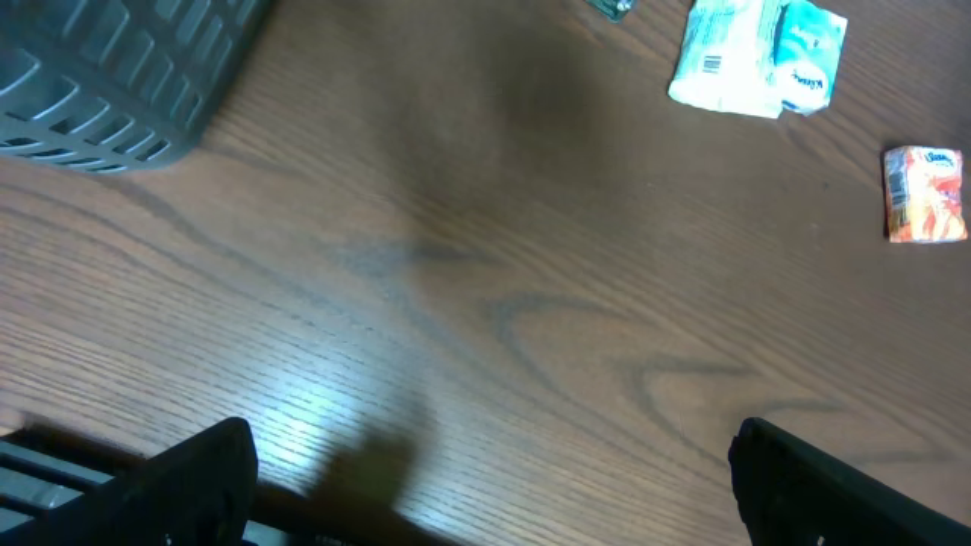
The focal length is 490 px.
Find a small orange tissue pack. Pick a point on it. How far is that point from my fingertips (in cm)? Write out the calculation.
Where the fingertips would meet: pixel (483, 448), depth ≈ 9.5 cm
Small orange tissue pack: pixel (921, 169), depth ≈ 39.0 cm
Forward = object depth - fingertip depth = 39.0 - 9.5 = 29.5 cm
Right of the fingertips ≈ 34.7 cm
Down from the fingertips ≈ -11.8 cm
Straight-line distance = √(forward² + right² + down²) = √(29.5² + 34.7² + (-11.8)²) = 47.0 cm
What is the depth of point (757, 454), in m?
0.087
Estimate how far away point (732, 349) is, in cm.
37.7
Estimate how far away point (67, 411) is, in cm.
28.5
